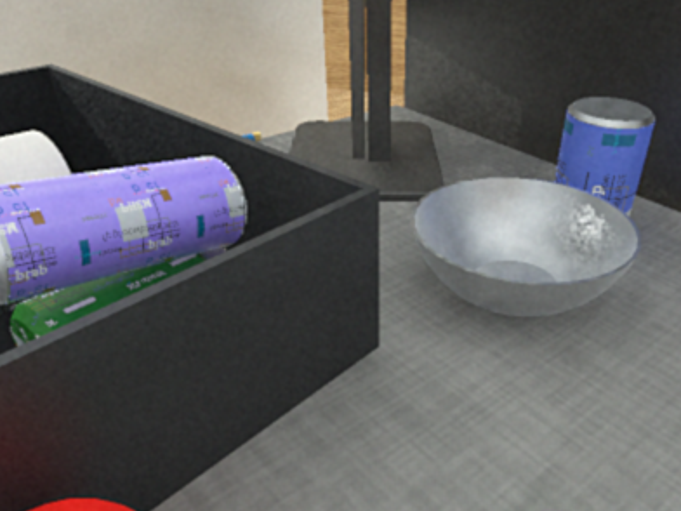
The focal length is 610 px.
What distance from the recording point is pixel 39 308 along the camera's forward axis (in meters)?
0.332

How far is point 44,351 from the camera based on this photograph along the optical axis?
0.247 m

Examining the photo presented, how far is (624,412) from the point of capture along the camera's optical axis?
357 millimetres

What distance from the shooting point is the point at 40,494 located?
0.267 meters

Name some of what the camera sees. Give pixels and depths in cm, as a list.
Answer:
- monitor (332, 138): 75.4 cm
- can (92, 225): 30.6 cm
- bowl (523, 244): 51.9 cm

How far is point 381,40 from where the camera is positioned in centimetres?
62.6

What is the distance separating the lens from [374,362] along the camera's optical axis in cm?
41.0

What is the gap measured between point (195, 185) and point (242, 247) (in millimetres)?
59

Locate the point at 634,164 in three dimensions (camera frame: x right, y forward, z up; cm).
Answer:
(25.4, 50.9, 7.9)

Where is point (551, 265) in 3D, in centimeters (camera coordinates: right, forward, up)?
(17.9, 49.9, -0.8)

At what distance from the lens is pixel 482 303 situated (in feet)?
1.382

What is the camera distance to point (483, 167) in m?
0.695
